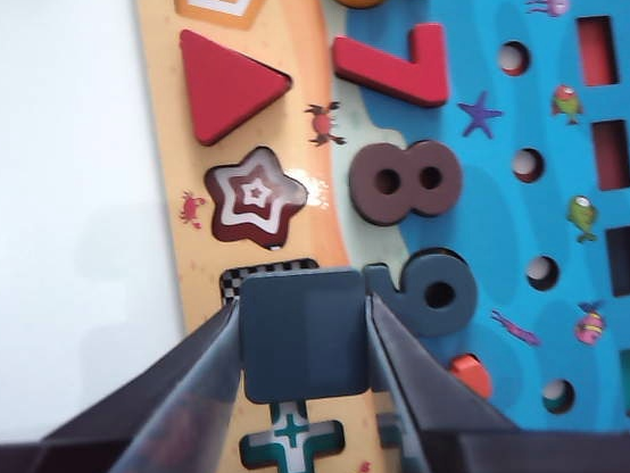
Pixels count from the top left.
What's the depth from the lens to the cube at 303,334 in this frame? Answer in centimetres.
about 11.6 cm
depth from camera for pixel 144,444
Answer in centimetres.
about 6.6 cm
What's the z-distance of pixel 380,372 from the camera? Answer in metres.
about 0.091 m
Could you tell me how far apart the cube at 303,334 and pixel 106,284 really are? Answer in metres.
about 0.094 m
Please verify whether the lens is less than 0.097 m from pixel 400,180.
no
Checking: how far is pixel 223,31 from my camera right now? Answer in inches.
about 7.1 in
